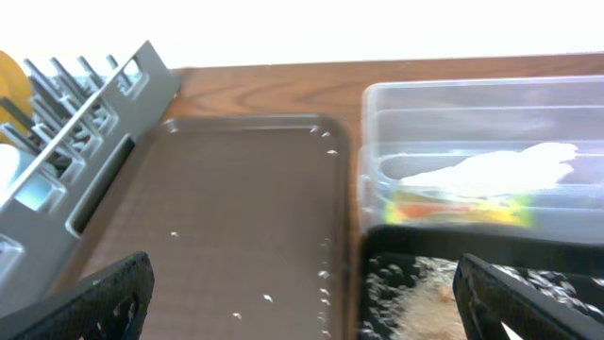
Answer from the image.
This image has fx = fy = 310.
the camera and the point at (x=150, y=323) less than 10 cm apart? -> Nope.
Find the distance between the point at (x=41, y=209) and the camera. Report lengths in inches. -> Around 12.6 in.
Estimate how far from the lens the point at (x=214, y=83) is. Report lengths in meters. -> Around 0.543 m.
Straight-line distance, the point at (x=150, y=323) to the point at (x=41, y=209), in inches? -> Around 6.7 in.
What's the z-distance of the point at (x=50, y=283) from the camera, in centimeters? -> Around 32.0 cm.
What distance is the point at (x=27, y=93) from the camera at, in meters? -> Around 0.410 m.
